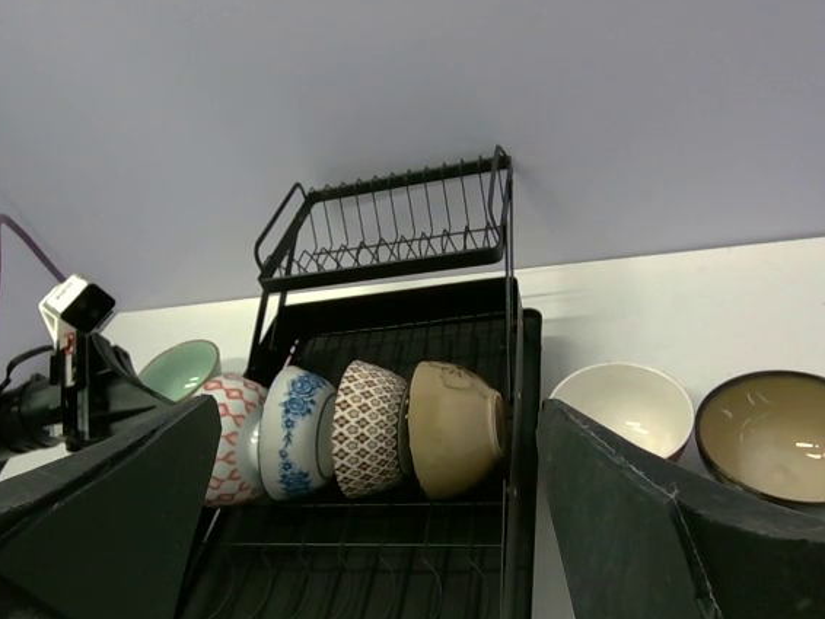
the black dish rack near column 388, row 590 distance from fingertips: 13.9 in
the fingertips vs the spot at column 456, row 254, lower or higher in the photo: lower
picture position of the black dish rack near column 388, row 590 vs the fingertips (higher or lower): lower
